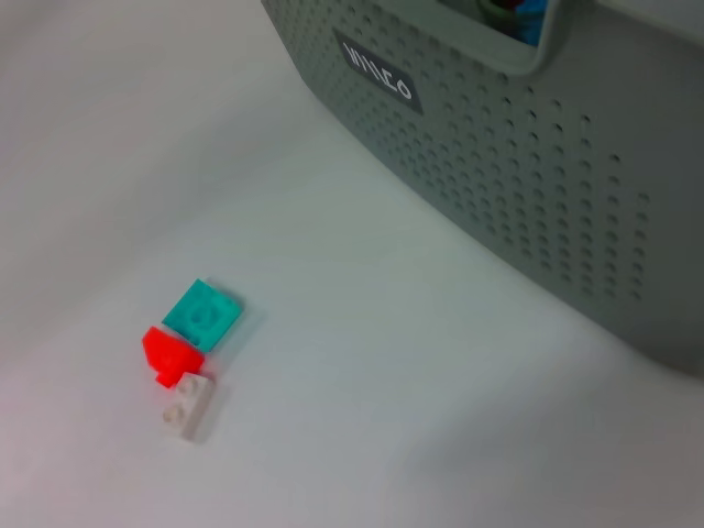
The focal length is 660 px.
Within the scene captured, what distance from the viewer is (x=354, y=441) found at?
1.027 ft

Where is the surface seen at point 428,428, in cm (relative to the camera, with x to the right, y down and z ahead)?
(3.2, 7.3, 30.5)

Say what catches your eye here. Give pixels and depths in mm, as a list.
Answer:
- bin (528, 176): 241 mm
- block (189, 342): 361 mm

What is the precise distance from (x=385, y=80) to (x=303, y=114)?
158mm

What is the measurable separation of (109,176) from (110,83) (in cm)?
9.7

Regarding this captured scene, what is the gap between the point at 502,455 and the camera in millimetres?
289

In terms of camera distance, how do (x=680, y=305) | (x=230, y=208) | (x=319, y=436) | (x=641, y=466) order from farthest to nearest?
1. (x=230, y=208)
2. (x=319, y=436)
3. (x=641, y=466)
4. (x=680, y=305)

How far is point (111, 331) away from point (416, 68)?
246mm

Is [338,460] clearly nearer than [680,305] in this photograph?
No

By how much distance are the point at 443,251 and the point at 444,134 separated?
0.089m

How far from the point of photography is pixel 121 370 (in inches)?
14.80

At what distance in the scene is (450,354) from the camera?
12.57 inches

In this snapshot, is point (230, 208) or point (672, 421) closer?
point (672, 421)

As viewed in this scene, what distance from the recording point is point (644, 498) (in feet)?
0.869

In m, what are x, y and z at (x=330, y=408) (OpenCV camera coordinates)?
(-0.014, 0.069, 0.325)

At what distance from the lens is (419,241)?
356mm

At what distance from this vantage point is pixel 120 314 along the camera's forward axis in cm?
39.7

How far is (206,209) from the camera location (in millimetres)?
417
